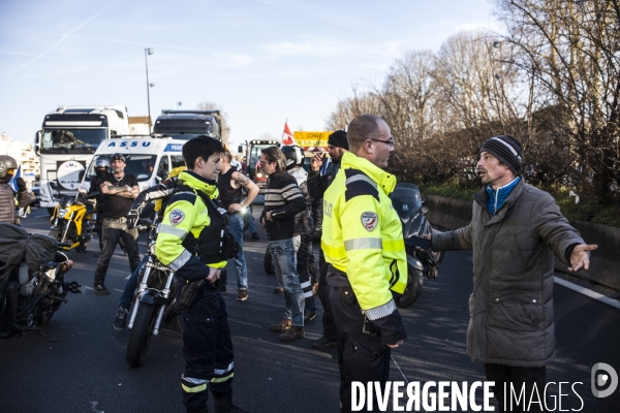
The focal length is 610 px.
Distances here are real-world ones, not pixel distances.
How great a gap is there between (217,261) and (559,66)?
27.4 feet

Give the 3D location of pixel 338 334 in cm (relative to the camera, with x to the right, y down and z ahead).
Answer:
(15, 69, 329)

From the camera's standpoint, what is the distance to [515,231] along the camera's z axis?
3.31 m

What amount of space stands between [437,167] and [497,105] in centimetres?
828

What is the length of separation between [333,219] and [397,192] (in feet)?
17.1

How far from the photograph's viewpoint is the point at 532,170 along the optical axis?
13.1 meters

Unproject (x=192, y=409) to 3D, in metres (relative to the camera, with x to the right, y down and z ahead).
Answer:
(-0.76, 1.31, 3.94)

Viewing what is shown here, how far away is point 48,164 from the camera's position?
66.2 feet

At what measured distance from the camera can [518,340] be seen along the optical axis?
3.29 meters

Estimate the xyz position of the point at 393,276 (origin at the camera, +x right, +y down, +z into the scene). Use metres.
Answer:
(0.43, 0.36, 3.16)

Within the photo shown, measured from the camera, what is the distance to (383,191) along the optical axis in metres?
3.21

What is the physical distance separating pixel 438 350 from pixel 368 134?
9.77 ft

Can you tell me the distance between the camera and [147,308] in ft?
17.2

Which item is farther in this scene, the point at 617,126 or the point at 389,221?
the point at 617,126

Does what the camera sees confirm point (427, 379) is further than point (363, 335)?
Yes

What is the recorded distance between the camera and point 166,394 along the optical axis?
15.1 feet

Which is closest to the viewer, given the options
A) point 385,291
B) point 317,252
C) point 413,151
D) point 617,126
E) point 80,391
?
point 385,291

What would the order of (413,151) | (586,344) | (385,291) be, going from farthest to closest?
(413,151) → (586,344) → (385,291)

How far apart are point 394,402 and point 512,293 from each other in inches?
60.8

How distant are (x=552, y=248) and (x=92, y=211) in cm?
954

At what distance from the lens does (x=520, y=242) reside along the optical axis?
10.8ft

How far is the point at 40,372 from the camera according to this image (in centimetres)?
515

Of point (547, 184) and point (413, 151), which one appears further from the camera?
point (413, 151)
